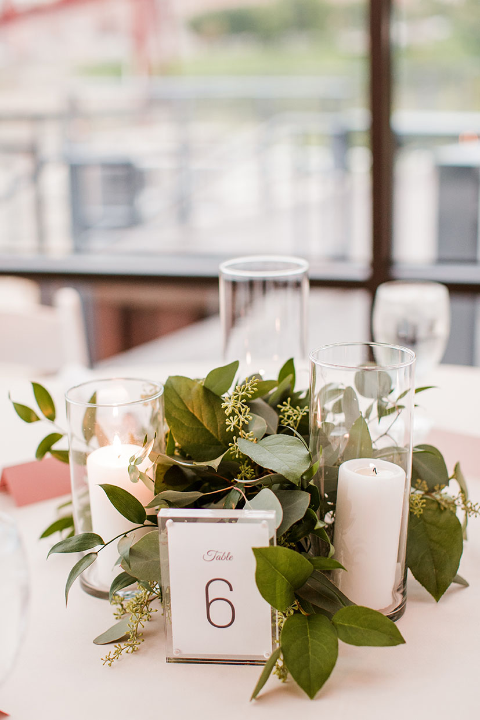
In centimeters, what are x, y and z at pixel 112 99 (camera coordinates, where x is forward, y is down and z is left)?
(338, -115, 56)

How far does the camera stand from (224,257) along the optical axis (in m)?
2.69

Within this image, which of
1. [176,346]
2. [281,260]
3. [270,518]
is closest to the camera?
[270,518]

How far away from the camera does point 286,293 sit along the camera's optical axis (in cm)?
104

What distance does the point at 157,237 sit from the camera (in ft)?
10.3

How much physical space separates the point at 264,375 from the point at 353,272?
1.57m

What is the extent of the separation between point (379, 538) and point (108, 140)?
2831 mm

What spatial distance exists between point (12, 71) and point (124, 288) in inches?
52.4

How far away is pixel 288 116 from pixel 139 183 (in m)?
0.67

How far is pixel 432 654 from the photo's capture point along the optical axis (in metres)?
0.63

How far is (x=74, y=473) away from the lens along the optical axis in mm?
744

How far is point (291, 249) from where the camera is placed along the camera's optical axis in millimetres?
3021

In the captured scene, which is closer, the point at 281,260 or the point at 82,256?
the point at 281,260

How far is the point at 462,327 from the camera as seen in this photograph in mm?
2541

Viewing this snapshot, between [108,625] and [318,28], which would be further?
[318,28]

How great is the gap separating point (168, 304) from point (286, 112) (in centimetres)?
128

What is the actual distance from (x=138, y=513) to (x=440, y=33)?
6.84 ft

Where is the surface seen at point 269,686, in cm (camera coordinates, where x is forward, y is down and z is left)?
(59, 25, -2)

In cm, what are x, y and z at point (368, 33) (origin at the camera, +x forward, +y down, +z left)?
(221, -94, -37)

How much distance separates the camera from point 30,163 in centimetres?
300

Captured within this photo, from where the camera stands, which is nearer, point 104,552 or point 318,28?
point 104,552

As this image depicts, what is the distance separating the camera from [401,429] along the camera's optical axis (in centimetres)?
65

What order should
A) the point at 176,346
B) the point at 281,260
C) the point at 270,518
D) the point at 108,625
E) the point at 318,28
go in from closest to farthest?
the point at 270,518, the point at 108,625, the point at 281,260, the point at 318,28, the point at 176,346
